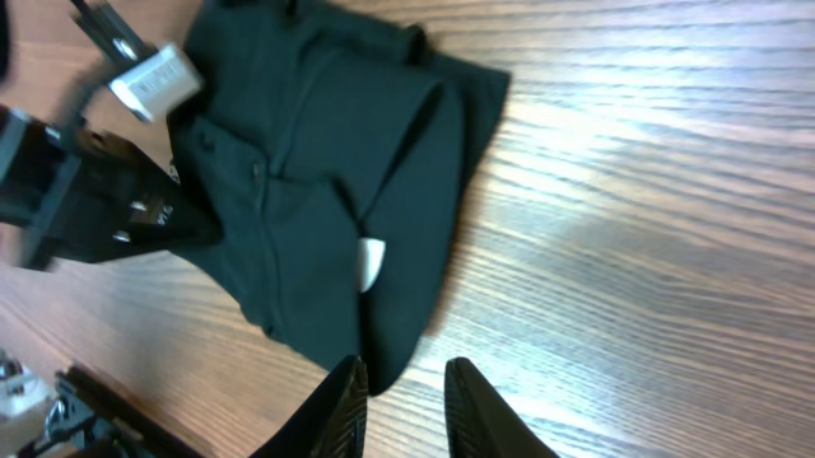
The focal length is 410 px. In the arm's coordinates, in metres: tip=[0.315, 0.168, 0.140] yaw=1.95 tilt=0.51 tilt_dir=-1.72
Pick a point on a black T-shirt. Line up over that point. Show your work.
Black T-shirt: pixel (329, 138)
Going straight down, the gripper lands at: (524, 248)
Gap right in the image ≈ -0.098 m
Gap up in the image ≈ 0.059 m
Image right, in the arm's axes = (cos(yaw), sin(yaw)) = (cos(1.95), sin(1.95)) = (-0.370, 0.929)
Image up, in the arm's axes = (-sin(yaw), cos(yaw)) = (-0.929, -0.370)
Move = gap right · image right + gap up · image up = -0.098 · (-0.370, 0.929) + 0.059 · (-0.929, -0.370) = (-0.019, -0.113) m
Goal = tip + move = (0.315, 0.168) + (-0.019, -0.113) = (0.296, 0.055) m
Distance to move = √((-0.019)² + (-0.113)²) = 0.115 m
Lined up before the move (within 0.02 m)? 0.115 ≥ 0.02, so no
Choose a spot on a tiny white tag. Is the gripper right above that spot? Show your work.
Tiny white tag: pixel (372, 246)
Going straight down, the gripper lands at: (524, 248)
Gap right in the image ≈ -0.077 m
Gap up in the image ≈ -0.001 m
Image right, in the arm's axes = (cos(yaw), sin(yaw)) = (cos(1.95), sin(1.95)) = (-0.370, 0.929)
Image up, in the arm's axes = (-sin(yaw), cos(yaw)) = (-0.929, -0.370)
Move = gap right · image right + gap up · image up = -0.077 · (-0.370, 0.929) + (-0.001) · (-0.929, -0.370) = (0.029, -0.071) m
Goal = tip + move = (0.315, 0.168) + (0.029, -0.071) = (0.344, 0.097) m
Distance to move = √(0.029² + (-0.071)²) = 0.077 m
Lined up (within 0.02 m)? 0.077 ≥ 0.02, so no
